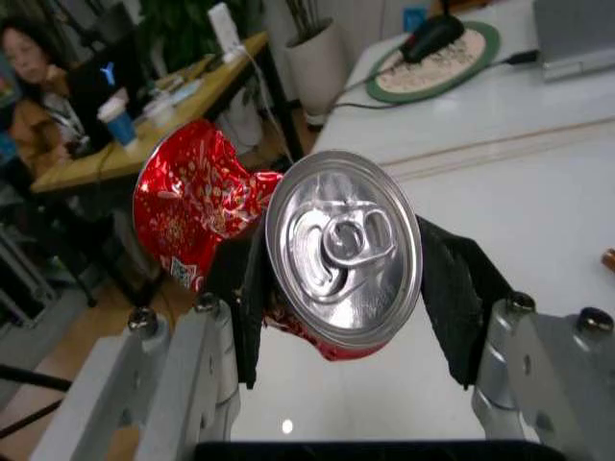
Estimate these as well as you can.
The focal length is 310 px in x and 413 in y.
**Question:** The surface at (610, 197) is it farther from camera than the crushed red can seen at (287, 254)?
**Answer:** yes

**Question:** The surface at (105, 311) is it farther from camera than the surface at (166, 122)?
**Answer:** yes

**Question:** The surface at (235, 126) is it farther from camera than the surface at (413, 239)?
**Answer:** yes

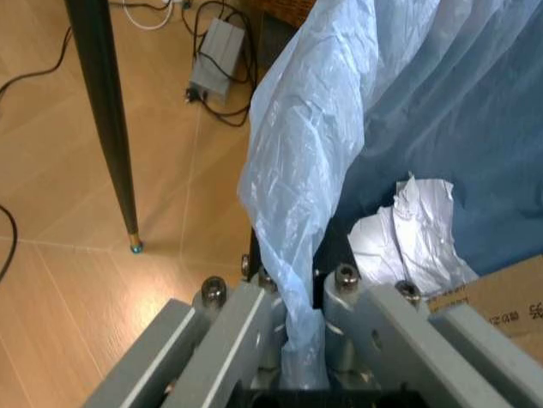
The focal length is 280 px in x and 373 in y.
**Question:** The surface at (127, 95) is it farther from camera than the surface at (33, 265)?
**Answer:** yes

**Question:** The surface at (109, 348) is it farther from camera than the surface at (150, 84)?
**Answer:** no

